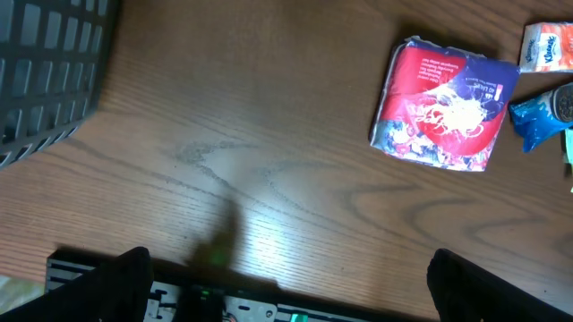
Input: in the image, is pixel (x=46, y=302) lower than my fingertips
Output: Yes.
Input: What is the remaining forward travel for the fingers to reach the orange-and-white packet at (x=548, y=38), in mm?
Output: Approx. 277 millimetres.
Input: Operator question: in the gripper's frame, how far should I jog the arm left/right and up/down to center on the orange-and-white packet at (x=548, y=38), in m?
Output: Right: 0.288 metres, up: 0.054 metres.
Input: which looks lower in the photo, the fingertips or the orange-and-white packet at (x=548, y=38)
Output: The fingertips.
